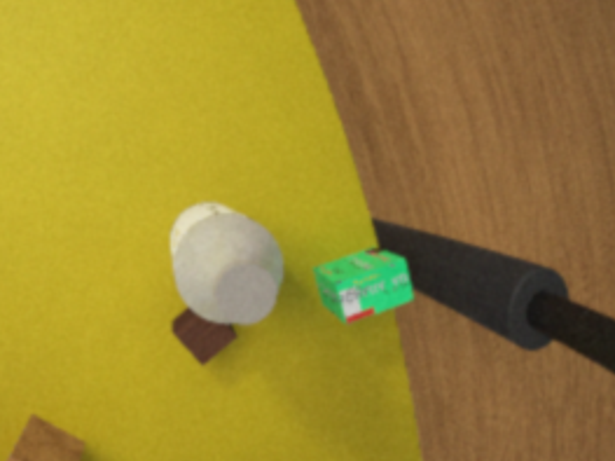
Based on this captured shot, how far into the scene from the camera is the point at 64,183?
0.419 metres

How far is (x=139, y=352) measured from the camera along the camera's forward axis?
1.478 ft

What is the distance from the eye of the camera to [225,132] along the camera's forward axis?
1.482 ft

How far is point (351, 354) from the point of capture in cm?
50.6

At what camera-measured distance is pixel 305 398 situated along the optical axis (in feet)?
1.635

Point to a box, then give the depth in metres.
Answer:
(363, 284), 0.426 metres

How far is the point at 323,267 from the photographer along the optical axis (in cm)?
47.4

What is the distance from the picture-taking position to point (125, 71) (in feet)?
1.390

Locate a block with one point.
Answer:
[202, 335]

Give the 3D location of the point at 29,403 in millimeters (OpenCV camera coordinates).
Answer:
(-256, 159, 427)

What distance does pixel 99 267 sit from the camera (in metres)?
0.434

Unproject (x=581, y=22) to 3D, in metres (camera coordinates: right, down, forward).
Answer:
(0.855, -0.638, 1.419)

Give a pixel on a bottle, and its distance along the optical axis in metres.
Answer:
(218, 246), 0.286 metres
